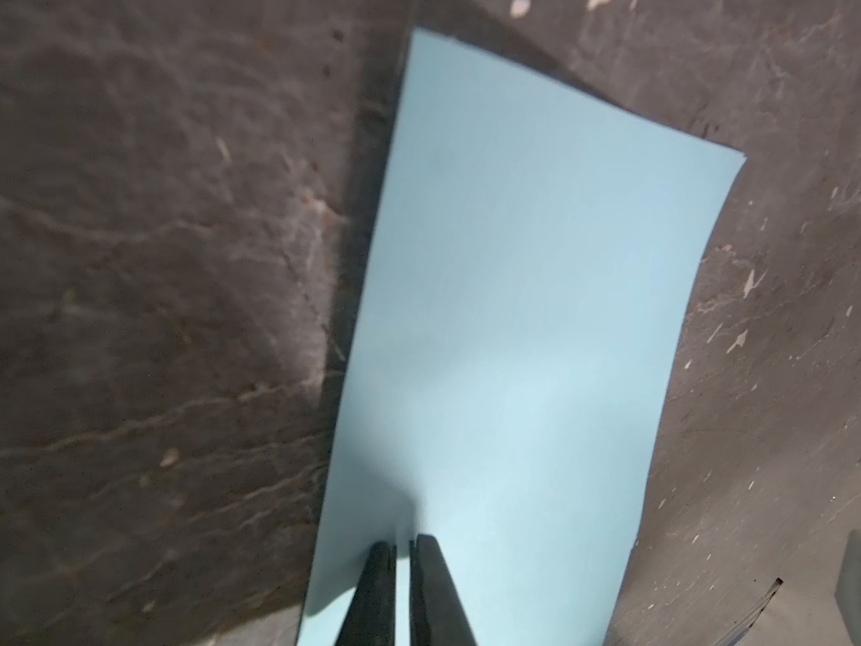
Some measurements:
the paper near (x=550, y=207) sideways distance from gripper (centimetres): right by 2.8
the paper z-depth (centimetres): 7.8
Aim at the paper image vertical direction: up
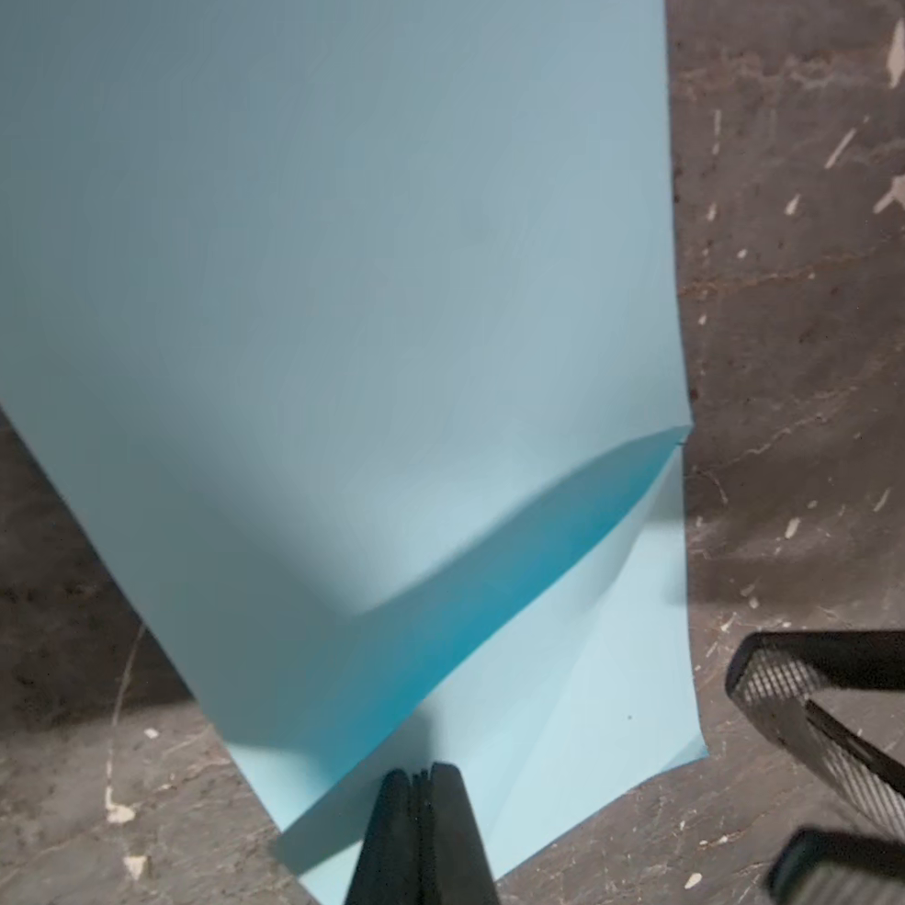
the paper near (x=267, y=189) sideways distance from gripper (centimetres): left by 1.8
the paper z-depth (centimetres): 7.5
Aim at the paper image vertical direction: up
